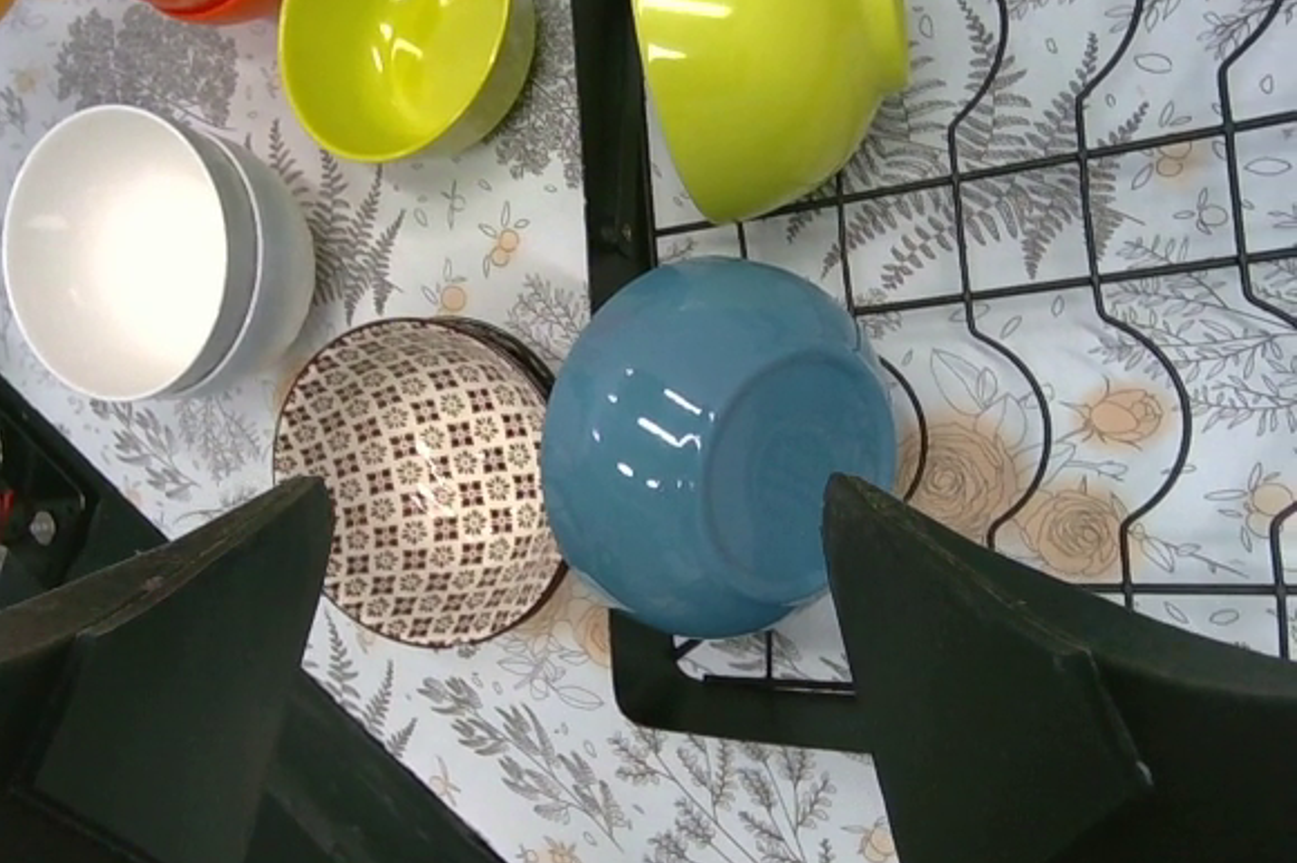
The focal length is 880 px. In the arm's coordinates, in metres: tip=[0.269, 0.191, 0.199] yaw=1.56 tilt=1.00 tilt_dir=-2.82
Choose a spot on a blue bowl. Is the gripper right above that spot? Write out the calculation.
Blue bowl: at (723, 385)
Where the gripper would land: (721, 472)
Error right in the image ≈ 0.000 m
Error up in the image ≈ 0.022 m
Image right, in the arm's axes = (cos(yaw), sin(yaw)) = (cos(1.56), sin(1.56)) = (0.011, 1.000)
Image up, in the arm's axes = (-sin(yaw), cos(yaw)) = (-1.000, 0.011)
Move = error right × image right + error up × image up = 0.000 × (0.011, 1.000) + 0.022 × (-1.000, 0.011) = (-0.022, 0.000) m
New position = tip + move = (0.269, 0.191) + (-0.022, 0.000) = (0.247, 0.191) m
Distance to move = √((-0.022)² + 0.000²) = 0.022 m
Lined up (within 0.02 m)? 0.022 ≥ 0.02, so no
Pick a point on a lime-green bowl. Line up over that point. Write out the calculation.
Lime-green bowl: at (410, 16)
Where the gripper would land: (721, 472)
Error right in the image ≈ -0.168 m
Error up in the image ≈ 0.189 m
Image right, in the arm's axes = (cos(yaw), sin(yaw)) = (cos(1.56), sin(1.56)) = (0.011, 1.000)
Image up, in the arm's axes = (-sin(yaw), cos(yaw)) = (-1.000, 0.011)
Move = error right × image right + error up × image up = -0.168 × (0.011, 1.000) + 0.189 × (-1.000, 0.011) = (-0.191, -0.166) m
New position = tip + move = (0.269, 0.191) + (-0.191, -0.166) = (0.078, 0.025) m
Distance to move = √((-0.191)² + (-0.166)²) = 0.253 m
Lined up to begin with (within 0.02 m)? 0.253 ≥ 0.02, so no
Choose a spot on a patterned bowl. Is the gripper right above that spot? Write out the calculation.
Patterned bowl: at (414, 416)
Where the gripper would land: (721, 472)
Error right in the image ≈ -0.149 m
Error up in the image ≈ 0.014 m
Image right, in the arm's axes = (cos(yaw), sin(yaw)) = (cos(1.56), sin(1.56)) = (0.011, 1.000)
Image up, in the arm's axes = (-sin(yaw), cos(yaw)) = (-1.000, 0.011)
Move = error right × image right + error up × image up = -0.149 × (0.011, 1.000) + 0.014 × (-1.000, 0.011) = (-0.016, -0.149) m
New position = tip + move = (0.269, 0.191) + (-0.016, -0.149) = (0.253, 0.042) m
Distance to move = √((-0.016)² + (-0.149)²) = 0.150 m
Lined up (within 0.02 m)? 0.150 ≥ 0.02, so no
